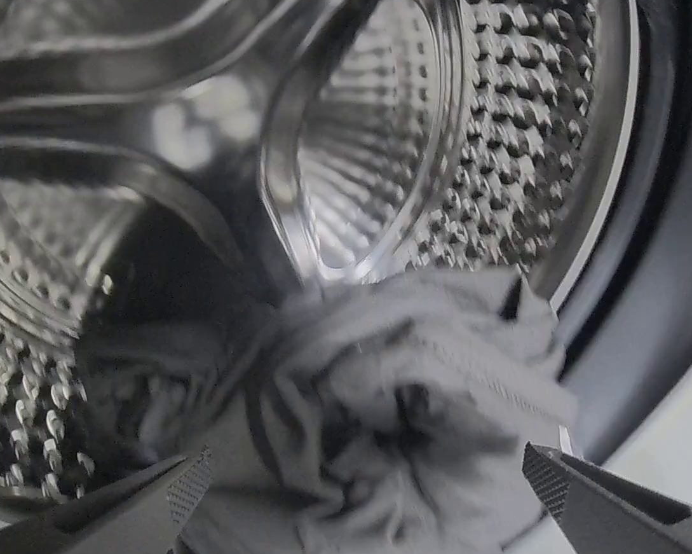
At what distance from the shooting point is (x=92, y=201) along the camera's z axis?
22.4 centimetres

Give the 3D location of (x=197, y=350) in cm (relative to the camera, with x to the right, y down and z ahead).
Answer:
(-9.4, 4.5, 19.5)

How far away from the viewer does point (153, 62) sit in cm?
18.2

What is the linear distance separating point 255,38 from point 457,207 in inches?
10.25

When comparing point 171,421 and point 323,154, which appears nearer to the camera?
point 171,421

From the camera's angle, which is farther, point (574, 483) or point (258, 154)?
point (258, 154)

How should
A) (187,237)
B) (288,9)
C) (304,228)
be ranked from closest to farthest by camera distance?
1. (288,9)
2. (187,237)
3. (304,228)

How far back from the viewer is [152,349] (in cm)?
19.7

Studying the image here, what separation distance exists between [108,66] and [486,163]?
0.33 meters

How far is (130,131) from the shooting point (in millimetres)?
200

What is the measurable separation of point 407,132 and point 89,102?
30.3cm

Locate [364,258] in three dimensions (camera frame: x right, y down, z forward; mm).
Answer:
(22, -23, 403)

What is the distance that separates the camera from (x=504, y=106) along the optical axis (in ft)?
0.88

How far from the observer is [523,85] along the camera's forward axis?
240mm

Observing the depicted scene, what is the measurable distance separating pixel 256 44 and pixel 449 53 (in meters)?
0.20

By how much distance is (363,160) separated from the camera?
1.115ft

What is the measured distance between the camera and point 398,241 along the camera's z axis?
405 millimetres

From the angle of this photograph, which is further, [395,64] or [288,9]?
[395,64]

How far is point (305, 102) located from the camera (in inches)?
10.05

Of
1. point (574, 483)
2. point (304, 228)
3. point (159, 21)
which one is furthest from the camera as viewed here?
point (304, 228)

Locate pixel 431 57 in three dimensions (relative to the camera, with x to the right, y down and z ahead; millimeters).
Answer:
(87, -232, 304)

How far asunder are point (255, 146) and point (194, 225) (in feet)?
0.27

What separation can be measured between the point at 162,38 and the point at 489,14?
0.26 meters
